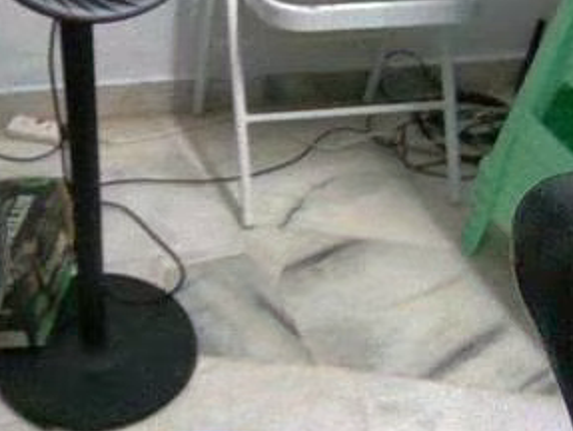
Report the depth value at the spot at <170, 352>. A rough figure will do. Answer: 109 cm
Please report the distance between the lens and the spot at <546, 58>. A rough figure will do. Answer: 118 cm
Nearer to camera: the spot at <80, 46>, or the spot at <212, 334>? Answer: the spot at <80, 46>
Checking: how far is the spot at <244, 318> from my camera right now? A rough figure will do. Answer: 117 cm
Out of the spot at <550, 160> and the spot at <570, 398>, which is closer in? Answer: the spot at <570, 398>
